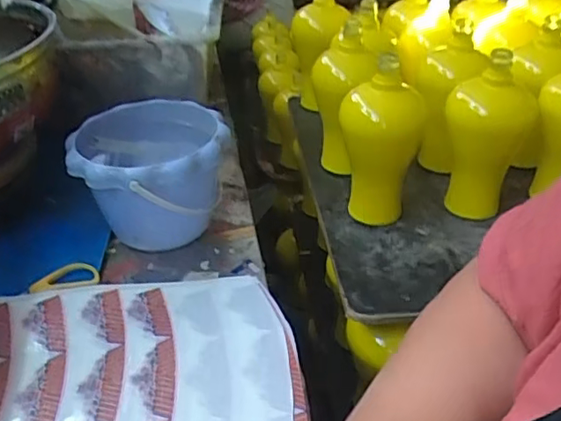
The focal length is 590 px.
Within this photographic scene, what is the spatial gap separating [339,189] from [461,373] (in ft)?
1.773

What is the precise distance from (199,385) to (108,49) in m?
0.464

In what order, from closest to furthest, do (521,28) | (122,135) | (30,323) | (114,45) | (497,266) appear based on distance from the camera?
(497,266) < (30,323) < (122,135) < (114,45) < (521,28)

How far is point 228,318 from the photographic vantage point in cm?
52.4

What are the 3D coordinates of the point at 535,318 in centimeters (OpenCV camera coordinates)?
(13.4, 5.7, 30.8)

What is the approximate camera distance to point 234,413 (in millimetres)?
441

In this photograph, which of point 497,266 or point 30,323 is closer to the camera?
point 497,266

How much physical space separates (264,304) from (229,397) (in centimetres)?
10.4

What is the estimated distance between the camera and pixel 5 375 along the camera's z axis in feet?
1.568

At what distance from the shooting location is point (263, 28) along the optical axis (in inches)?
68.85

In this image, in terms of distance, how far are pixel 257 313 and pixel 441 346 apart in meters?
0.224

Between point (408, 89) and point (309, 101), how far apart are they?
1.354 feet

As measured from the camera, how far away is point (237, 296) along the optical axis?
1.802ft

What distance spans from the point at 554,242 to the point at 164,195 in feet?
1.124

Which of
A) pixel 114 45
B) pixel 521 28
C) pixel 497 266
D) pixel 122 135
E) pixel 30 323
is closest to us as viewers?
pixel 497 266

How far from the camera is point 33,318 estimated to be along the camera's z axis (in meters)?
0.520

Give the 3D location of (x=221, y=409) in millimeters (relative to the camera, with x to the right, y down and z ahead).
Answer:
(-45, 151, 443)

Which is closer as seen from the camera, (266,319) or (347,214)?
(266,319)

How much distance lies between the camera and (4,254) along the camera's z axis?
597 millimetres

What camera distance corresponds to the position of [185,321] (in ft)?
1.694

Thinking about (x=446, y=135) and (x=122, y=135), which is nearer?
(x=122, y=135)

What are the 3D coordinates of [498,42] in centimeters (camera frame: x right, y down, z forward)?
(37.0, -28.5, 99.6)

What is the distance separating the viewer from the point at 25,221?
61.0cm
